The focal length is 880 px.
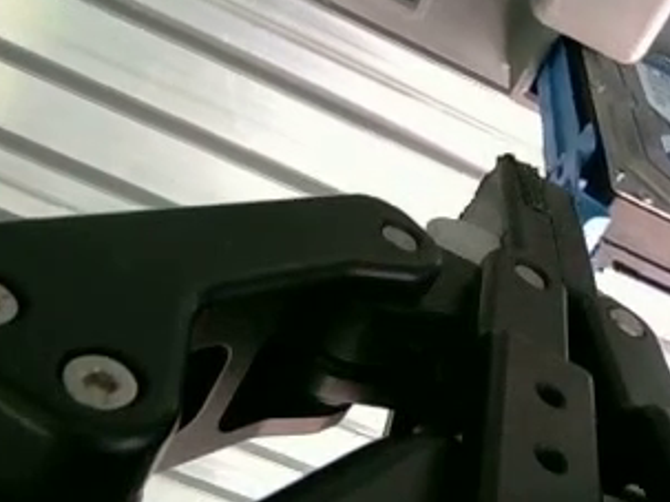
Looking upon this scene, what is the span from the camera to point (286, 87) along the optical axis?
1.201 feet

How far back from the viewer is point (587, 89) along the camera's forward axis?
0.26 metres

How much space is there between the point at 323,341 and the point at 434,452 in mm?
27

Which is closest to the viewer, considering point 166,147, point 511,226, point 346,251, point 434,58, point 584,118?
point 346,251

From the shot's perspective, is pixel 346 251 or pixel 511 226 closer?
pixel 346 251

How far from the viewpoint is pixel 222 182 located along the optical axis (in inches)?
15.49

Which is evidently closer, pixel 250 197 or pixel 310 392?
pixel 310 392

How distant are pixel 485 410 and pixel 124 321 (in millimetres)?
35

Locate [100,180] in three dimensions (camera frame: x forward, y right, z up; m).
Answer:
(0.403, -0.101, 0.031)

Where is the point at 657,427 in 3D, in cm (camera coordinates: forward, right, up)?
(9.3, 3.6, -2.0)

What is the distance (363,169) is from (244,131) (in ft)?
0.17

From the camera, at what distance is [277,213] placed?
10.9 cm

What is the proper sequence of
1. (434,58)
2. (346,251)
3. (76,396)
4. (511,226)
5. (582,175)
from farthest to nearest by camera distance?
(434,58)
(582,175)
(511,226)
(346,251)
(76,396)

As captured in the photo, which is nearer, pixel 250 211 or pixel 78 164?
pixel 250 211

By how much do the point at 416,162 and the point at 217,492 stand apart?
22.7 cm

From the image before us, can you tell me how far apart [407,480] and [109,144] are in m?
0.33

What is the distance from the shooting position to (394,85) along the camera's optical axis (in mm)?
358

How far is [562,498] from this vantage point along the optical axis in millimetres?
77

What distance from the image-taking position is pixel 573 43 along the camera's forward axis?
292 millimetres

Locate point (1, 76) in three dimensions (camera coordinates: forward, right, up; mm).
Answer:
(385, -137, 72)

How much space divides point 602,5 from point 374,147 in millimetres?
190

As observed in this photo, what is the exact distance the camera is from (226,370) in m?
0.10

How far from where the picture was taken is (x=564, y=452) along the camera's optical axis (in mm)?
83
